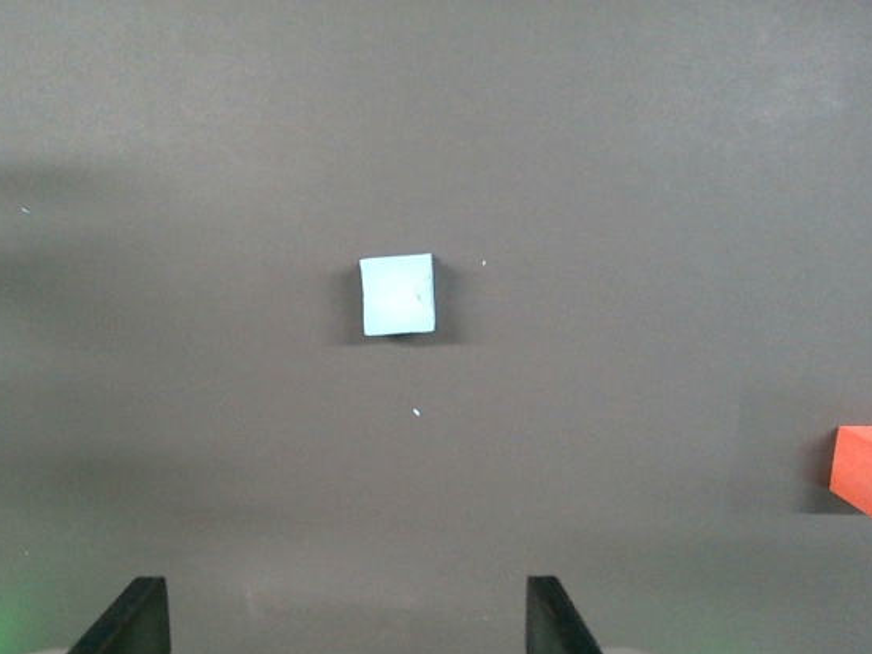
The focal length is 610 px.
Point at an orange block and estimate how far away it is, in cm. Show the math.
Location: (849, 466)
Edge pixels: (853, 426), (853, 505)
Size in the image = 505 - 426 = 79 px
True size ~ 6.8 cm
Distance = focal length * true size / size in the image = 610 * 6.8 / 79 = 52.5 cm
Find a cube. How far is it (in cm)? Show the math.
Location: (398, 284)
Edge pixels: (395, 257), (401, 333)
Size in the image = sqrt((401 - 395)**2 + (333 - 257)**2) = 76 px
True size ~ 6.2 cm
Distance = focal length * true size / size in the image = 610 * 6.2 / 76 = 49.8 cm
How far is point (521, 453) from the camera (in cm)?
57.5
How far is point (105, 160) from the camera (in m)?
0.546
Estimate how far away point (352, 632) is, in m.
0.629
